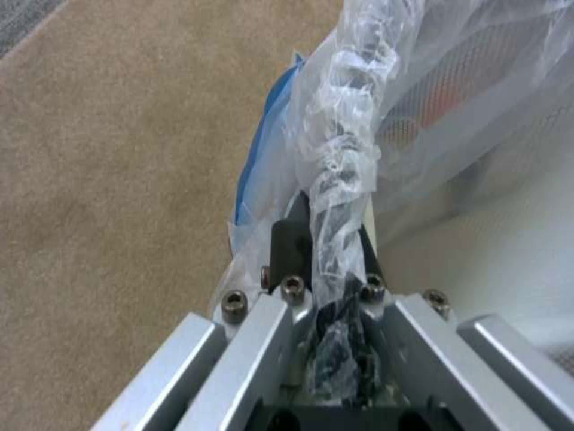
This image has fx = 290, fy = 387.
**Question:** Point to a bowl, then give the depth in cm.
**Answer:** I'd need a view that shows the bowl, and this one doesn't.

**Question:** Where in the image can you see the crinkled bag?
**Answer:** 341,179

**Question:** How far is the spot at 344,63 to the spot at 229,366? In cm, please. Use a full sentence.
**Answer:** Measured point to point, the spot at 344,63 and the spot at 229,366 are 9.2 cm apart.

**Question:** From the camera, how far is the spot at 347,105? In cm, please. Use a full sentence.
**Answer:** The range from the camera to the spot at 347,105 is 11.1 cm.

